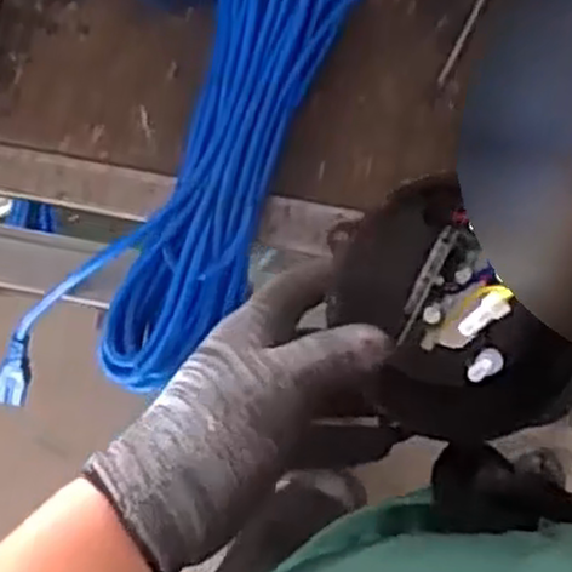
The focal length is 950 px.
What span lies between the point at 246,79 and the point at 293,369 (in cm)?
29.9

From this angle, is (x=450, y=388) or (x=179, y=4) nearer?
(x=450, y=388)

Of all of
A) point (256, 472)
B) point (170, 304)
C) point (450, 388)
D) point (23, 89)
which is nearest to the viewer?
point (256, 472)

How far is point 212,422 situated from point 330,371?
2.21 inches

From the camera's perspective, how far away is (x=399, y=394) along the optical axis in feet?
1.66

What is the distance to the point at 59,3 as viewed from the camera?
2.332 ft

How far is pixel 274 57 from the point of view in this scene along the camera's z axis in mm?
652

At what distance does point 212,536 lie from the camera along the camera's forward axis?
1.390 ft

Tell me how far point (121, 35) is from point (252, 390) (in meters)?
0.39

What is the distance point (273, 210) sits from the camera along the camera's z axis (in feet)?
2.23

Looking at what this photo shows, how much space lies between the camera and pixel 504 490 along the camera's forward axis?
0.52m

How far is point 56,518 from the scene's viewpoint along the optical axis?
1.324 ft

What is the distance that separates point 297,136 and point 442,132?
0.346 ft

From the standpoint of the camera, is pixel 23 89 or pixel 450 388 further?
pixel 23 89

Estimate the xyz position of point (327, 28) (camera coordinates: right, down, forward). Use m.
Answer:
(0.030, -0.183, 0.661)

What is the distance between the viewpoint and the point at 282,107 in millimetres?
655

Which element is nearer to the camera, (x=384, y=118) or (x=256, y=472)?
(x=256, y=472)

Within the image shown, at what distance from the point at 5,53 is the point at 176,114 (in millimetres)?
143

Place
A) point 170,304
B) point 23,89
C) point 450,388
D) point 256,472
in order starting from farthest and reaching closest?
1. point 23,89
2. point 170,304
3. point 450,388
4. point 256,472

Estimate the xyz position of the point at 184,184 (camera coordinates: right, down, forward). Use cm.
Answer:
(-6.9, -7.0, 65.3)

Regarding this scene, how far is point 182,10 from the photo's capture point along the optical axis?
0.68 m

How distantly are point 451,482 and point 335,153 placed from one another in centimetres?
28.2

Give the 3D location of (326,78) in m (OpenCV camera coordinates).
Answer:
(0.030, -0.152, 0.684)
